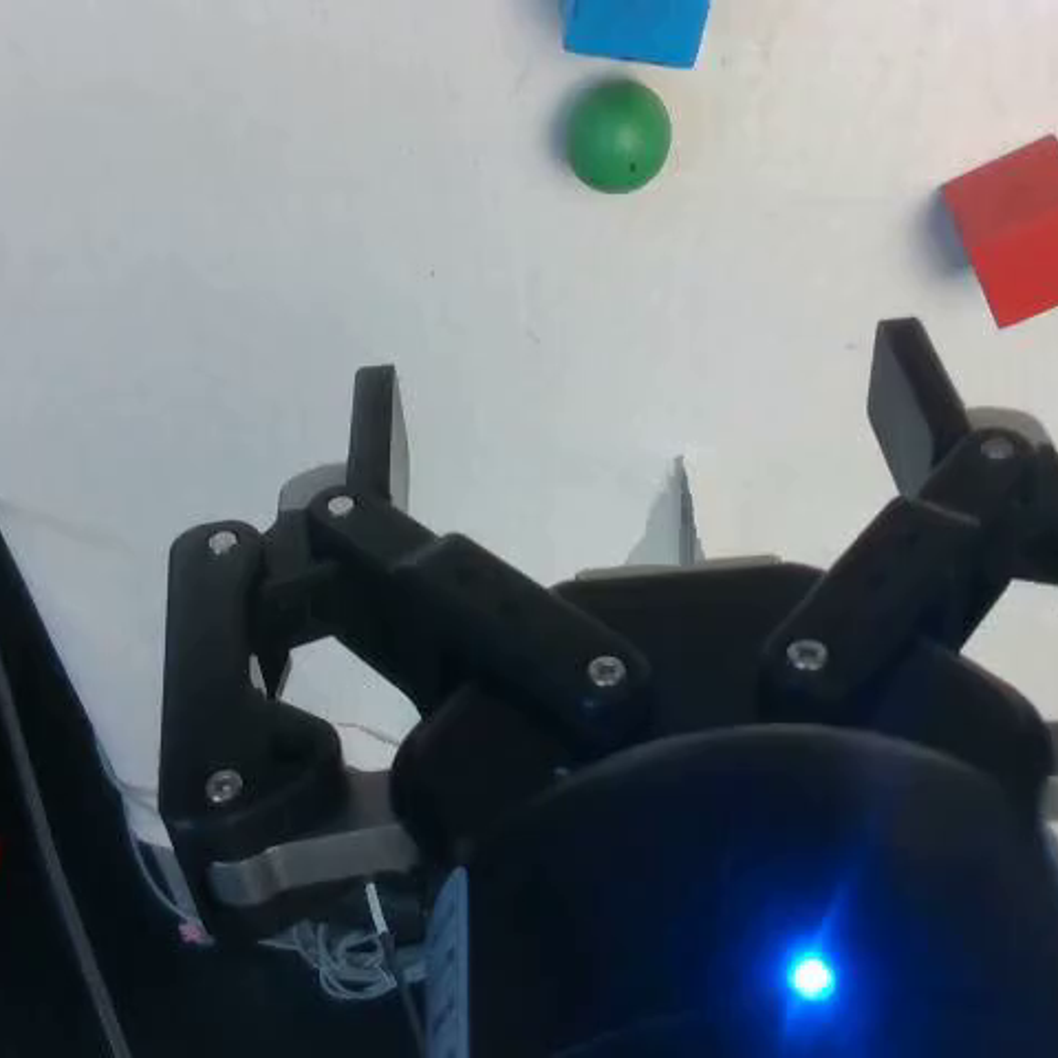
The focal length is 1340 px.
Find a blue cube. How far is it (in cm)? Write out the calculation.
Location: (638, 31)
Opposite edges: (565, 34), (702, 34)
Size in pixels = 702 − 565 = 137 px
True size ≈ 4.8 cm
Depth = focal length × true size / size in pixels = 1340 × 4.8 / 137 = 46.9 cm
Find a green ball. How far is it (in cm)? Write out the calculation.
Location: (618, 122)
Opposite edges: (619, 80), (619, 190)
Size in pixels = 190 − 80 = 110 px
True size ≈ 4.2 cm
Depth = focal length × true size / size in pixels = 1340 × 4.2 / 110 = 51.2 cm
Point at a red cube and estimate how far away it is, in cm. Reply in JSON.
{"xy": [1026, 214], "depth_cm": 54.5}
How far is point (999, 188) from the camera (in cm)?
56.3
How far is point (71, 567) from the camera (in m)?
0.770
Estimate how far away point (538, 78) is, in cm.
55.2
